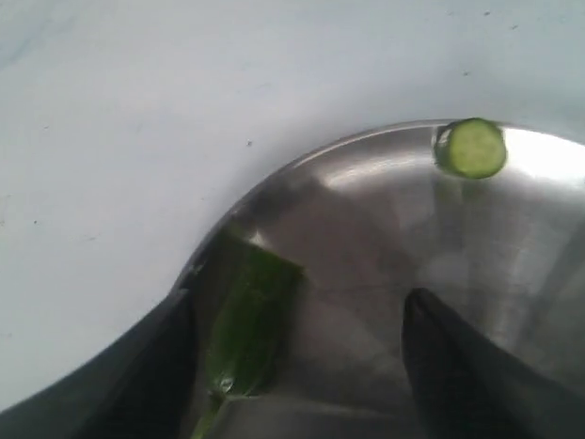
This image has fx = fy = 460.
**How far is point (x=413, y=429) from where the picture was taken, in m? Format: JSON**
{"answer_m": 0.184}

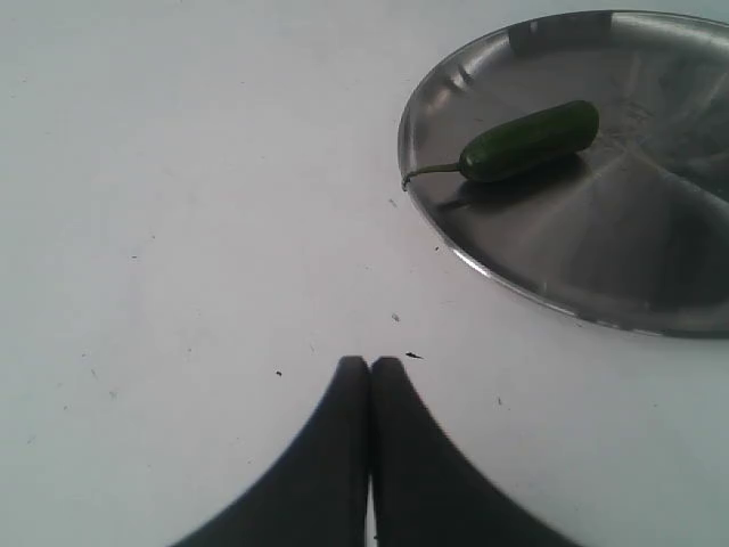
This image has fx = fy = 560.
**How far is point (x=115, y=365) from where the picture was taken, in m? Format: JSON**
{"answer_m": 0.252}

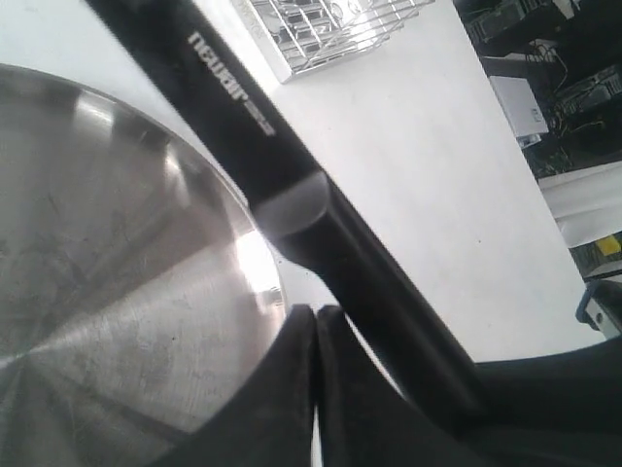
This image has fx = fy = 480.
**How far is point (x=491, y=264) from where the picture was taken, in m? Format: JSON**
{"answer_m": 0.493}

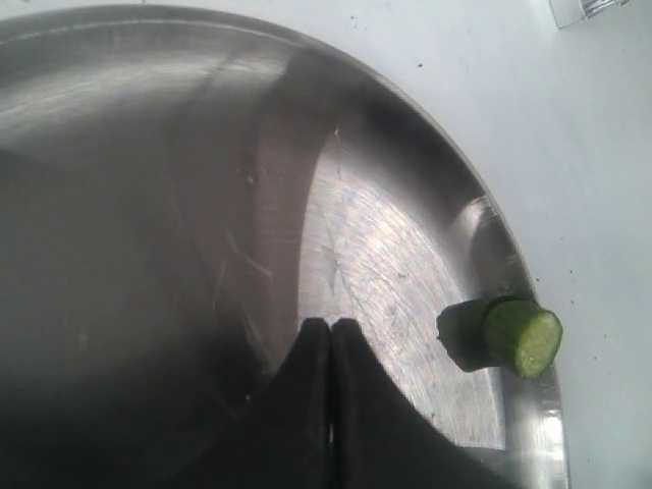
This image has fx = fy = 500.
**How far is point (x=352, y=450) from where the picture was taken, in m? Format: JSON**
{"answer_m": 0.067}

